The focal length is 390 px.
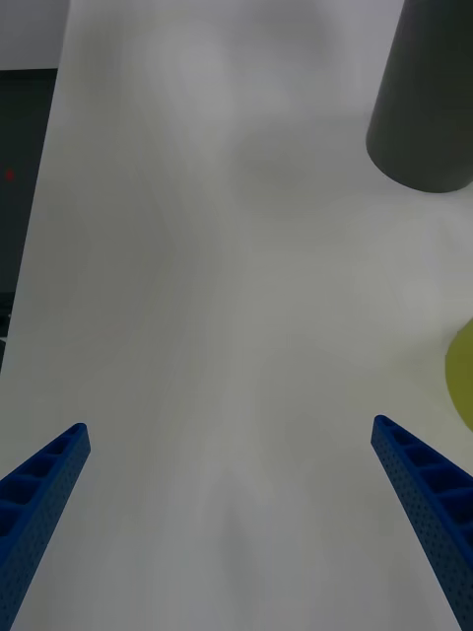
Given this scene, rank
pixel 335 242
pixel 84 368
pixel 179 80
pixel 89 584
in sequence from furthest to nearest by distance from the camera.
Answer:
1. pixel 179 80
2. pixel 335 242
3. pixel 84 368
4. pixel 89 584

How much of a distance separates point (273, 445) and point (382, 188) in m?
0.353

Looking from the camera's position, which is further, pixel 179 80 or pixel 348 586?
pixel 179 80

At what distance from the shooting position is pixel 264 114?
0.534 meters

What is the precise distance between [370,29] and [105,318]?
64.9cm

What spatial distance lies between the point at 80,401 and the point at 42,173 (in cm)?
28.7

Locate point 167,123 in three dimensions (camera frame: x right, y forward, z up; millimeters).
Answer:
(-87, 514, 260)

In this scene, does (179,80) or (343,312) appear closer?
(343,312)

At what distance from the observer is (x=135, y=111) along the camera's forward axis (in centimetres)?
51.9

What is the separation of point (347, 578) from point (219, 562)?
0.343ft

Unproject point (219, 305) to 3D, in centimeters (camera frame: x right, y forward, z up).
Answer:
(-1.4, 40.4, 1.4)

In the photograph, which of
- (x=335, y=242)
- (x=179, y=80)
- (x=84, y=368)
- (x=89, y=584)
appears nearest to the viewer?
(x=89, y=584)

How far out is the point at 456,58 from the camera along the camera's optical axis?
35.1 centimetres

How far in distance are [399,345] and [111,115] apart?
0.461 m

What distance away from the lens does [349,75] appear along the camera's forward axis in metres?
0.582

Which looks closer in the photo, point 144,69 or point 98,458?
point 98,458

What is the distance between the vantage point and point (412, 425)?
36.8 cm

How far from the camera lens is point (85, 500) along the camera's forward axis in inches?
12.26

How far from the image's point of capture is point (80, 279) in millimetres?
399

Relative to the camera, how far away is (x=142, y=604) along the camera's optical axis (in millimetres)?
284

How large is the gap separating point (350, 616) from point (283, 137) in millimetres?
524

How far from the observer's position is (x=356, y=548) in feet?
1.044

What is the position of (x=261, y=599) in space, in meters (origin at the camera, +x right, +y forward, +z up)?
(0.023, 0.295, -0.217)
